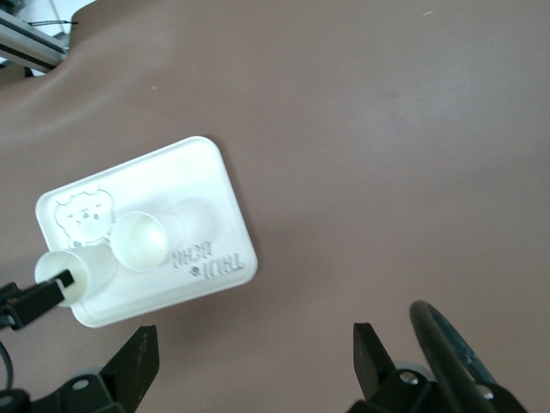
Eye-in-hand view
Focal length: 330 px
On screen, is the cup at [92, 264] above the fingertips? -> yes
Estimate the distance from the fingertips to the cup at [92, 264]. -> 36.5 cm
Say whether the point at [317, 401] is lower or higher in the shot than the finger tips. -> lower
